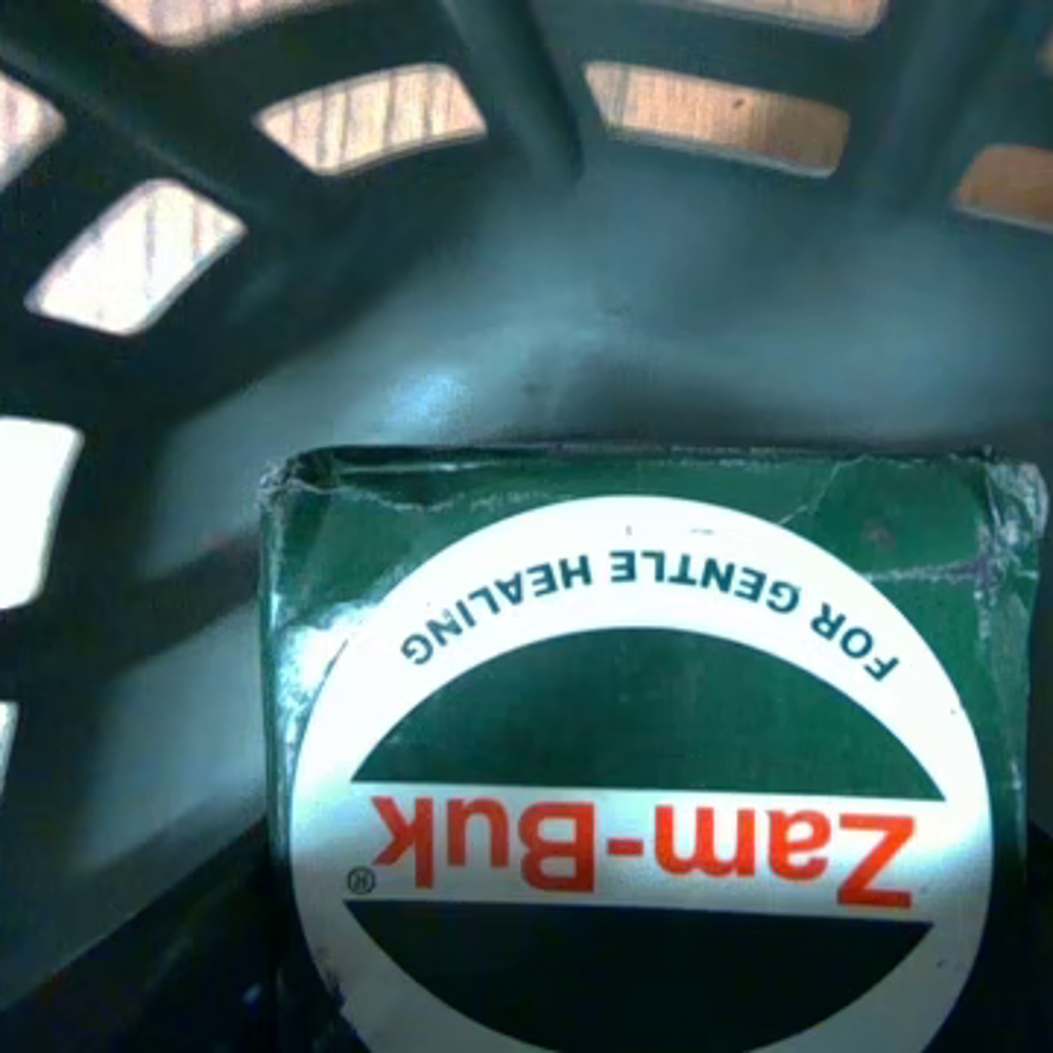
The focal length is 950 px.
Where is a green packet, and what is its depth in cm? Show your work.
Position in the image: (650, 671)
Opposite edges: (270, 750), (1022, 750)
Size in pixels = 1022 - 270 = 752 px
True size: about 6.1 cm
Depth = focal length * true size / size in pixels = 950 * 6.1 / 752 = 7.7 cm
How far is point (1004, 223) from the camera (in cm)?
12.4
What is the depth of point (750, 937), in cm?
7.4
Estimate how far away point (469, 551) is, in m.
0.08
